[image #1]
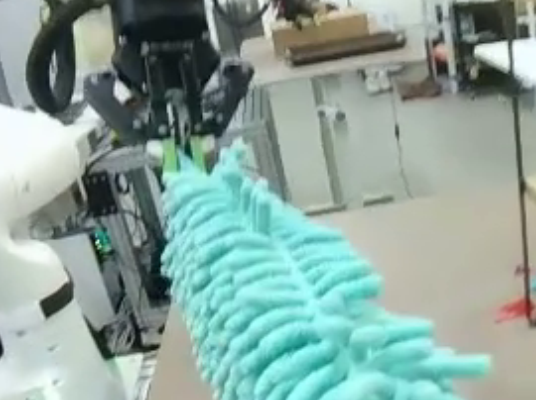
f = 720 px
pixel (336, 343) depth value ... 0.24 m.
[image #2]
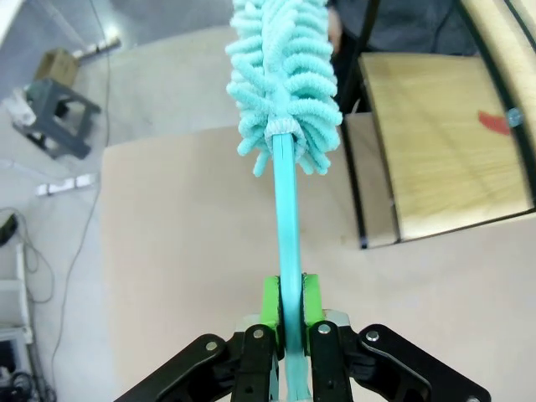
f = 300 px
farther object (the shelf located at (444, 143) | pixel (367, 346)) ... The shelf located at (444, 143).
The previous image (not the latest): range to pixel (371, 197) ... 3.48 m.
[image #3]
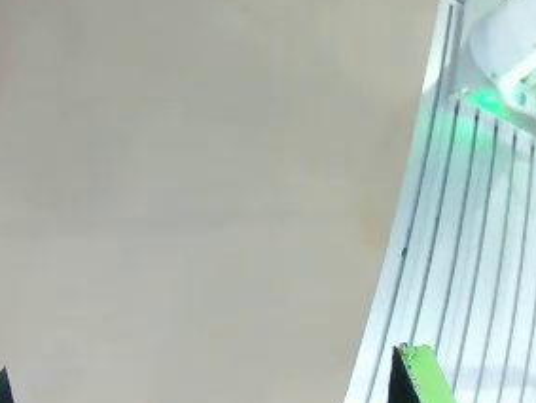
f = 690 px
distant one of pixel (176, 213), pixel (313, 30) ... Pixel (313, 30).
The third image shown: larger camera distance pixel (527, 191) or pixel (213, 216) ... Pixel (527, 191).
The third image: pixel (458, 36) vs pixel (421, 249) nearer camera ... Pixel (421, 249).
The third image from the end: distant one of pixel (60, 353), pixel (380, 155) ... Pixel (380, 155).
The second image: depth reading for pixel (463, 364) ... 0.36 m.
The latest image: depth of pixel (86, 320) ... 0.45 m.
